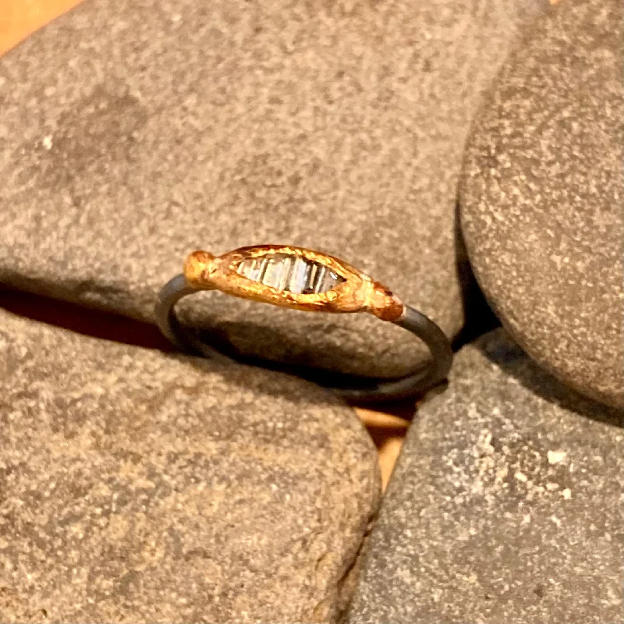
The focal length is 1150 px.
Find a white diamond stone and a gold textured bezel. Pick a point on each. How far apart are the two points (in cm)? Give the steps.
White diamond stone: pixel (289, 274), depth ≈ 7.4 cm
Gold textured bezel: pixel (259, 292), depth ≈ 7.3 cm
Offset across the image ≈ 0.2 cm
Depth offset = 7.4 − 7.3 = 0.1 cm
Distance = √(offset across the image² + depth offset²) = √(0.2² + 0.1²) = 0.2 cm
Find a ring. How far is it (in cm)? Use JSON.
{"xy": [305, 294], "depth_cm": 7.3}
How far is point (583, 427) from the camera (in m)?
0.09
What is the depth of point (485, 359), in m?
0.09
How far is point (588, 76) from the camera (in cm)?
8.1
